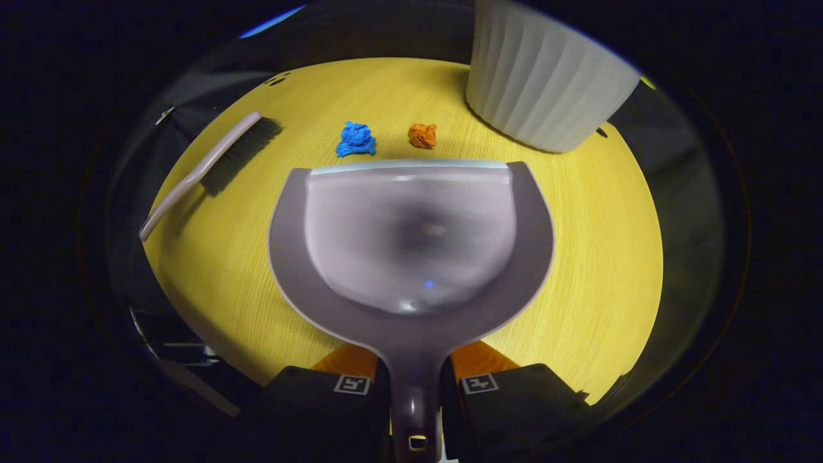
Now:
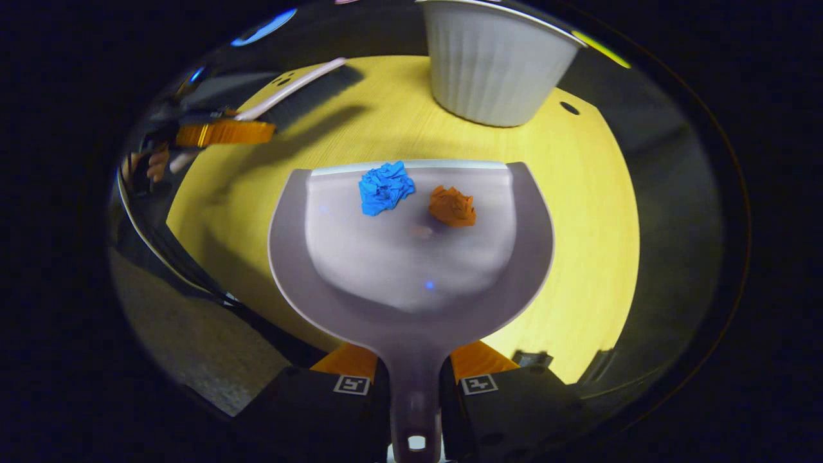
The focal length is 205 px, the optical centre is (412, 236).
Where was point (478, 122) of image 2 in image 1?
[528, 144]
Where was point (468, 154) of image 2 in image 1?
hidden
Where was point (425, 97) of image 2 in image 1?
[457, 105]
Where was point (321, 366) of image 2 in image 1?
on the gripper
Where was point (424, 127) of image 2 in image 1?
[464, 145]
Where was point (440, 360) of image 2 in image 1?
on the gripper
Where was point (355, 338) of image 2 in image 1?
on the gripper
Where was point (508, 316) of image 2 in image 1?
on the gripper
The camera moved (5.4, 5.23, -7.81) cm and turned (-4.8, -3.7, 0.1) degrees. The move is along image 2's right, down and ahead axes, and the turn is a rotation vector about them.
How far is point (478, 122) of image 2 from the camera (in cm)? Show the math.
Same point in image 1: (528, 144)
Lens distortion: too large to triangulate
Depth ≈ 25.9 cm
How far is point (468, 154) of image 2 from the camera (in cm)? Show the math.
Same point in image 1: hidden, so can't triangulate
Depth ≈ 25.2 cm
